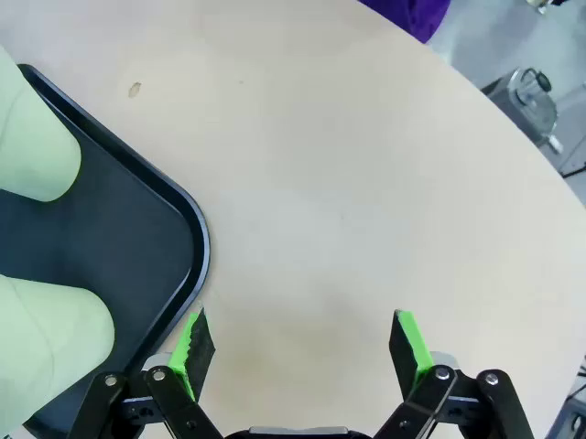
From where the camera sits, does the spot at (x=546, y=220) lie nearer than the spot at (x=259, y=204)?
No
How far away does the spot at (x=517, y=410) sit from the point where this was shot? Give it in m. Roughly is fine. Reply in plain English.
By my estimate, the spot at (x=517, y=410) is 0.07 m from the camera.
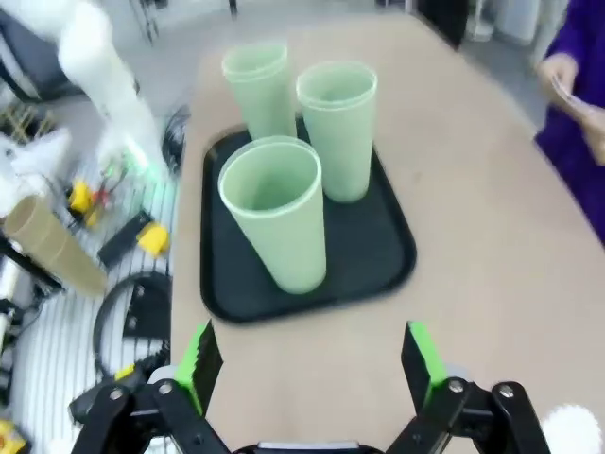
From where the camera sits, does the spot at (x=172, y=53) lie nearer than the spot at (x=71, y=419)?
No
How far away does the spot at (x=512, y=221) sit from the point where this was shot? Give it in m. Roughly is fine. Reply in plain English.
By my estimate, the spot at (x=512, y=221) is 0.40 m from the camera.
